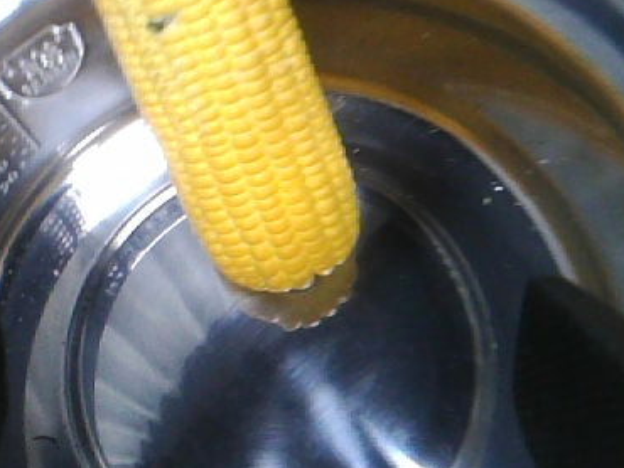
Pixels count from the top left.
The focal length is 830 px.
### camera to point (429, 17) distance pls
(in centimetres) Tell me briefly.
Point (429, 17) is at a depth of 23.3 cm.

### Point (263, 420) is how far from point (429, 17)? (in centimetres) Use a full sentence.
The real-world distance between point (429, 17) and point (263, 420) is approximately 13.0 cm.

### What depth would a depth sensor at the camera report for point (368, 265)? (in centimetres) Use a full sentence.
The estimated depth of point (368, 265) from the camera is 27.6 cm.

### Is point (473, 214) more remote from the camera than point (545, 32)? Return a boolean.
true

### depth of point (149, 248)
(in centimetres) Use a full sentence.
From where the picture was taken, point (149, 248) is about 27.9 cm away.

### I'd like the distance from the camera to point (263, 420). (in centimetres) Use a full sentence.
Relative to the camera, point (263, 420) sits at a depth of 26.3 cm.

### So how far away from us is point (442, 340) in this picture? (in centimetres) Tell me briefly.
The scene depth at point (442, 340) is 26.8 cm.

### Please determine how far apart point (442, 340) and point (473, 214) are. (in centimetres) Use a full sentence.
The direct distance between point (442, 340) and point (473, 214) works out to 4.1 cm.

